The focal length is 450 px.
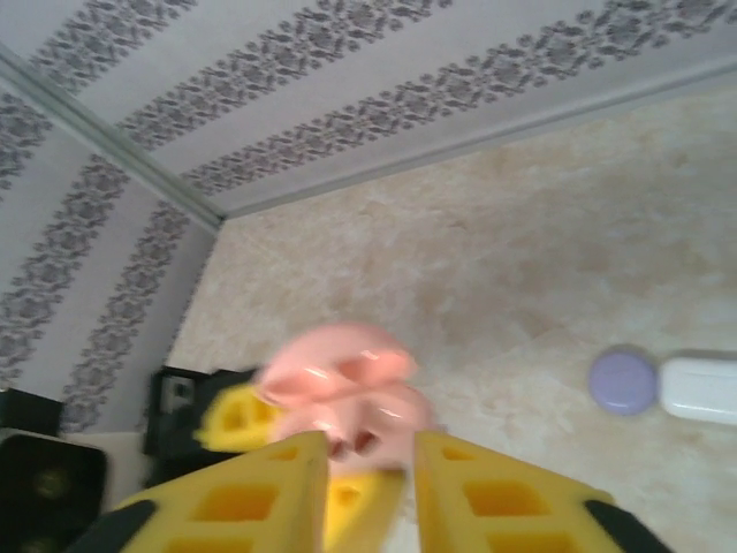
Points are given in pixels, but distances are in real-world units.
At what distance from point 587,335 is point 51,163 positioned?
0.795 m

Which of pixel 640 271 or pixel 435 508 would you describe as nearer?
pixel 435 508

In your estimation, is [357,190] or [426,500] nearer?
[426,500]

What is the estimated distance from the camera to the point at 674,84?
18.73 inches

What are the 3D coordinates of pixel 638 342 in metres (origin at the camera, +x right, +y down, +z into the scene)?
(0.224, 0.051, 0.373)

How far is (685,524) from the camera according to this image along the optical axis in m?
0.303

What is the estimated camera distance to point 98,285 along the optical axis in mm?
749

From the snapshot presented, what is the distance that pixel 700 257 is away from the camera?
377 mm

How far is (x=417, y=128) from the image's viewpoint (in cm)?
62.5

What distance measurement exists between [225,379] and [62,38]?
688 millimetres

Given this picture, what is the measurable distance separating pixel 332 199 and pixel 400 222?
0.159 m

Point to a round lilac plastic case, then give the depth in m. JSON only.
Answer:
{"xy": [622, 380], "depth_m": 0.348}

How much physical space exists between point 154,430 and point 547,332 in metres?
0.350

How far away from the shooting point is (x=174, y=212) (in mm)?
875

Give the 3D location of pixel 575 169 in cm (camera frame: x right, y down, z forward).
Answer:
(22.4, -12.1, 48.9)

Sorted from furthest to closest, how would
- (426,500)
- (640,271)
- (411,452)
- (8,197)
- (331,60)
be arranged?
(8,197) → (331,60) → (640,271) → (411,452) → (426,500)

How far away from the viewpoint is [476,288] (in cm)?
48.8

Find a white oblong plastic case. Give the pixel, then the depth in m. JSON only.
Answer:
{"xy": [698, 389], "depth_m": 0.319}

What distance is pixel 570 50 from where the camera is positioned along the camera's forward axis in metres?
0.482
